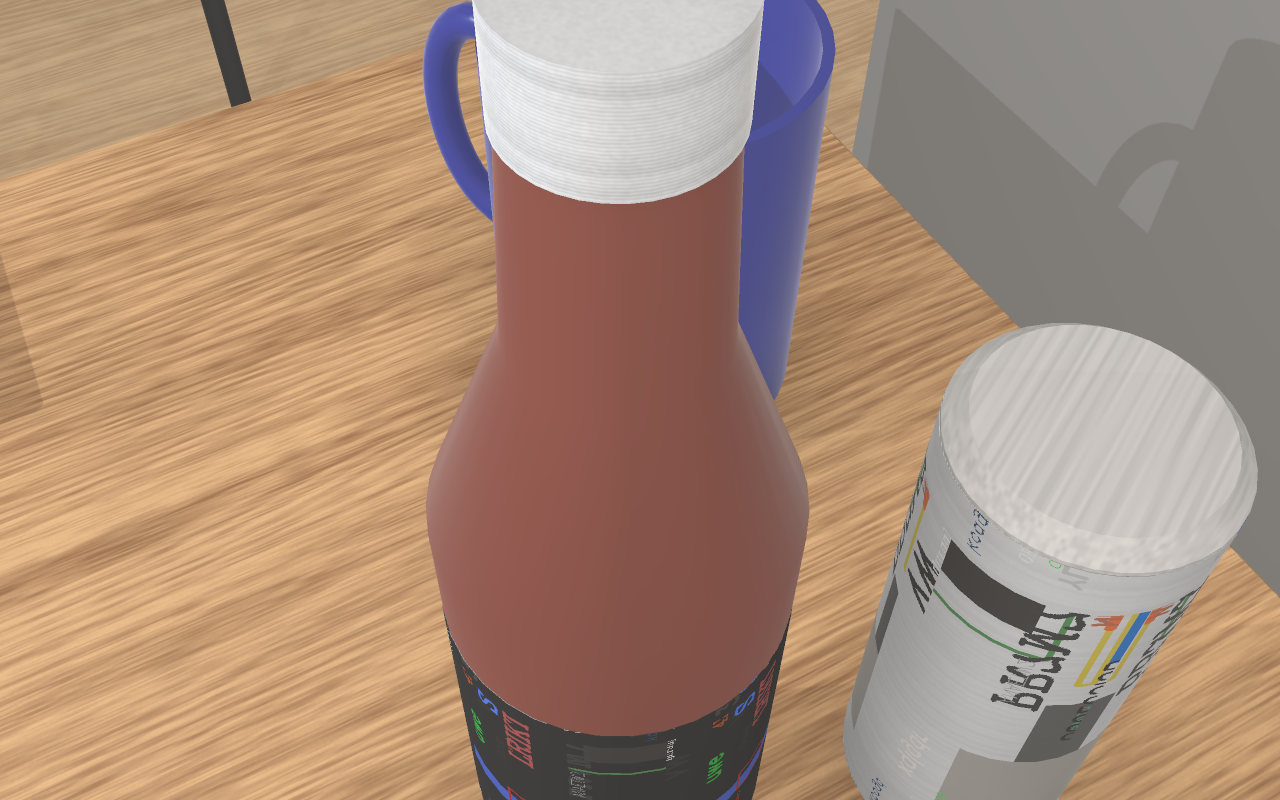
Range to the bottle located at 617,418?
A) 6.6 inches
B) 10.6 inches
A
Range to pixel 476,474?
A) 7.3 inches
B) 3.8 inches
A
Range to pixel 769,78?
A) 7.8 inches
B) 14.2 inches
C) 25.8 inches
B
Range to the can located at 1042,561?
A) 8.4 inches
B) 14.0 inches
C) 23.1 inches
A
